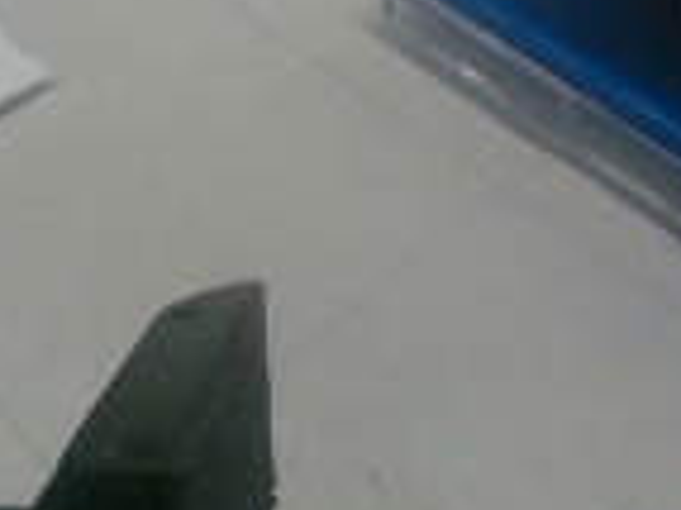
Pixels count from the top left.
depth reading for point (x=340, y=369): 6.8 inches
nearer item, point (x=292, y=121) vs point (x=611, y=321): Point (x=611, y=321)
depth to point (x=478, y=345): 6.8 inches
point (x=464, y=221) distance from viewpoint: 7.4 inches
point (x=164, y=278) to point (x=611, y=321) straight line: 3.1 inches
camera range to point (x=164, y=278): 7.3 inches
